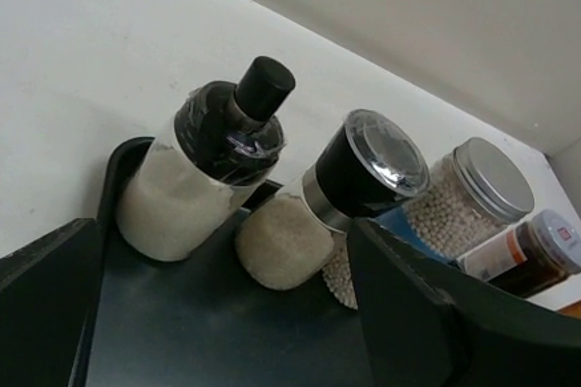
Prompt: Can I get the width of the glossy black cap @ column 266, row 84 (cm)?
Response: My estimate is 3.0 cm.

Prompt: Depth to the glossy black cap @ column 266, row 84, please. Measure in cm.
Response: Somewhere near 25.2 cm.

